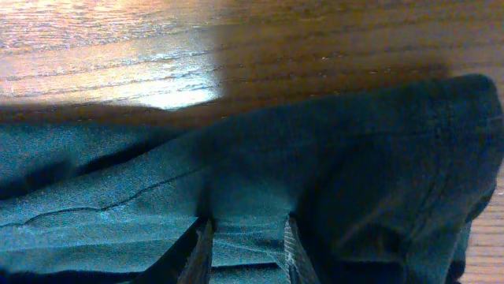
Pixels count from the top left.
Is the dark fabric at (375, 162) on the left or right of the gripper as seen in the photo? right
